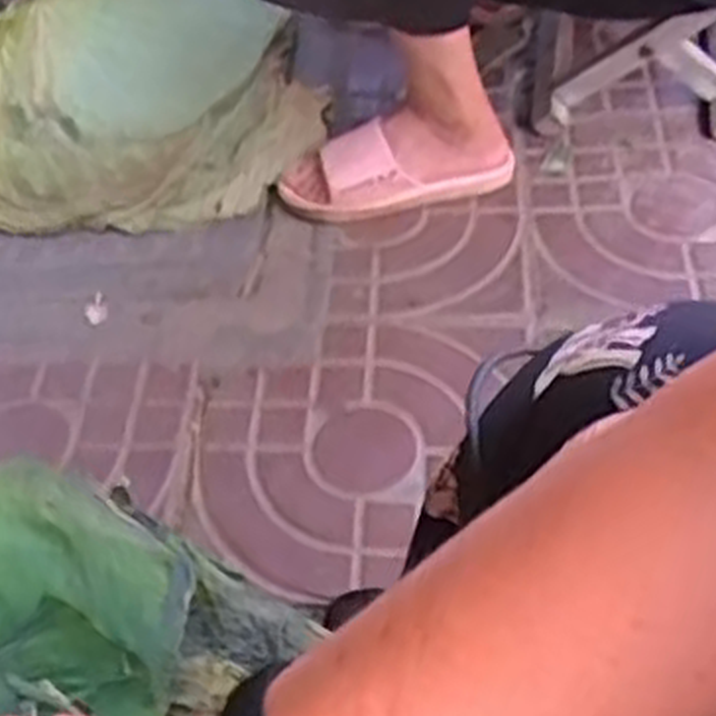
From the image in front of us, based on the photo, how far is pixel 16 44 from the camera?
1.329m

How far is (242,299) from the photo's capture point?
1.140 meters

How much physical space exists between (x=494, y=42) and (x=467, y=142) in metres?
0.291

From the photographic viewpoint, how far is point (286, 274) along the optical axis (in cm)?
116.1

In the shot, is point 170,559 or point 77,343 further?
point 77,343

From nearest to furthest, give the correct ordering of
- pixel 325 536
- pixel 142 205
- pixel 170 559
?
pixel 170 559, pixel 325 536, pixel 142 205

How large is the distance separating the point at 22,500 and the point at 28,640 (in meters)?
0.084

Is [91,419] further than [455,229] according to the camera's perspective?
No

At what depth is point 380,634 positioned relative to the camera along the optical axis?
332 mm

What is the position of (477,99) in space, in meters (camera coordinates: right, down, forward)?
(0.124, -0.269, 1.156)

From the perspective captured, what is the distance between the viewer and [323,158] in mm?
1206

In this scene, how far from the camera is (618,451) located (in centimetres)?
29.9

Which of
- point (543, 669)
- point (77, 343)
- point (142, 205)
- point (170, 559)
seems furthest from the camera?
point (142, 205)

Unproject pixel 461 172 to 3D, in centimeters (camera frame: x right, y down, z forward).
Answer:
(11.0, -19.8, 118.6)

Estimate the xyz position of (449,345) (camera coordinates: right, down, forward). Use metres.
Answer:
(0.087, -0.012, 1.070)

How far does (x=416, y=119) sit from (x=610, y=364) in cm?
83.0

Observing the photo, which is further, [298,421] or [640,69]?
[640,69]

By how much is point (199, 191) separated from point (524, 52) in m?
0.473

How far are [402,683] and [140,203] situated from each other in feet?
3.159

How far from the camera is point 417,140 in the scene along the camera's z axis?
116.1 cm

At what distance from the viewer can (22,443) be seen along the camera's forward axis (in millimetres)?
1022

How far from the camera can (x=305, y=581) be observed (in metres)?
0.918

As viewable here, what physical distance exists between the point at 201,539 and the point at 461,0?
56.1 cm
